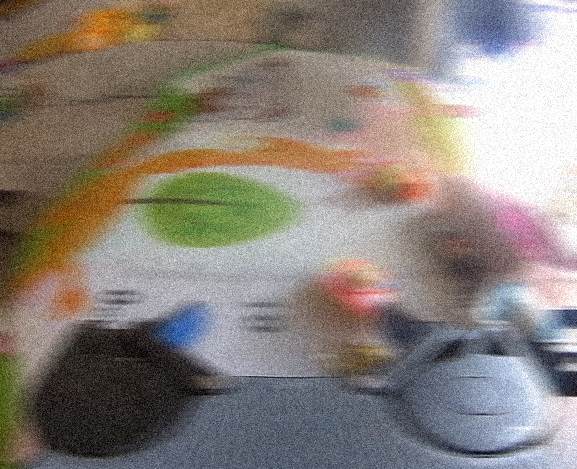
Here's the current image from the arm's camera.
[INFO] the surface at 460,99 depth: 52.2 cm.
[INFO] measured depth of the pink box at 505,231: 21.6 cm.
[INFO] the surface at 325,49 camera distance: 109.8 cm.
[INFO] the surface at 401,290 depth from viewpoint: 22.1 cm.
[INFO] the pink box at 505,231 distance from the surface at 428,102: 44.0 cm.
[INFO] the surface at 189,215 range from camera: 24.8 cm.
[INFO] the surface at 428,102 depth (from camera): 51.3 cm.
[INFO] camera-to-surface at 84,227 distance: 21.3 cm.
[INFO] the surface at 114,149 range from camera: 52.2 cm.
